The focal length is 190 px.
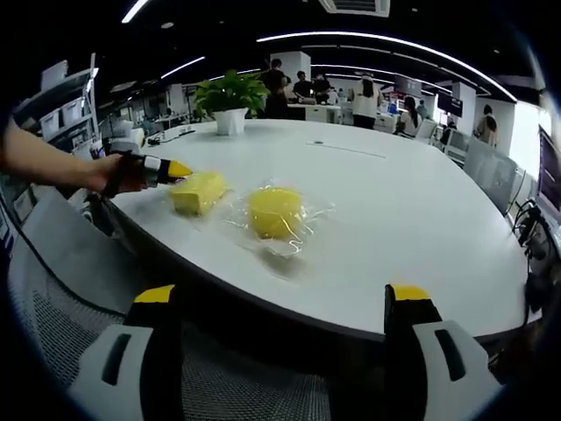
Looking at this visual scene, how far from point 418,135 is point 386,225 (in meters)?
2.612

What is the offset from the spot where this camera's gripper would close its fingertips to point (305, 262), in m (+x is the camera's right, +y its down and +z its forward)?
(0.017, 0.011, 0.085)

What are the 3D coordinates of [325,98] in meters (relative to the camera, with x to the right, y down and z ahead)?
(1.018, -2.516, 3.678)

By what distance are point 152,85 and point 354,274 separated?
7546 mm

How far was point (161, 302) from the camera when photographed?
7.1 cm

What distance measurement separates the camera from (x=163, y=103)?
481.9cm

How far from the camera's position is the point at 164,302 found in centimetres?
7.1

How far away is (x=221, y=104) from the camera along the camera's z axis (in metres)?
0.729

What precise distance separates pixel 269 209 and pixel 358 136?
2.467 ft

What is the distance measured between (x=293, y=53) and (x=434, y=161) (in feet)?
19.006

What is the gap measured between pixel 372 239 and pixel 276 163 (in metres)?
0.324

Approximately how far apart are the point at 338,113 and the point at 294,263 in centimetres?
345.8

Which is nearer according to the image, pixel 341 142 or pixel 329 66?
pixel 341 142

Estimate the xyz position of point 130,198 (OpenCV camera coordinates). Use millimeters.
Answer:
(-395, -22, 362)

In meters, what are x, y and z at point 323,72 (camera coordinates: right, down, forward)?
(1.428, -4.666, 5.045)

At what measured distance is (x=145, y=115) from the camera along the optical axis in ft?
14.946

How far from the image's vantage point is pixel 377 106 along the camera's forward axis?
217.0 cm

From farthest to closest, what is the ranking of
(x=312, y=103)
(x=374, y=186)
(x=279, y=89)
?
(x=312, y=103), (x=279, y=89), (x=374, y=186)

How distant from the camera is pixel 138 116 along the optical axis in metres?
4.328

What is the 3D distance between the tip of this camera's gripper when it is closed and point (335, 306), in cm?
7.2

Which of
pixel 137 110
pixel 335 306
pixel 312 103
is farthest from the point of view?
pixel 137 110

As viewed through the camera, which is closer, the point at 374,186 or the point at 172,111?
the point at 374,186

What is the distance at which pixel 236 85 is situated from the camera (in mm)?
684

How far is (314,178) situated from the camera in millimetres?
401

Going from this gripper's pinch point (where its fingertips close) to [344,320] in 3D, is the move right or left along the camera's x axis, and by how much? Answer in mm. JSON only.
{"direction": "right", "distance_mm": 50}

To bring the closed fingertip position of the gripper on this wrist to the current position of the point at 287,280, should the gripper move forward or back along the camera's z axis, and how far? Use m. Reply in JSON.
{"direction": "forward", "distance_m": 0.066}

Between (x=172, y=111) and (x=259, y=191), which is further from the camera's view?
(x=172, y=111)
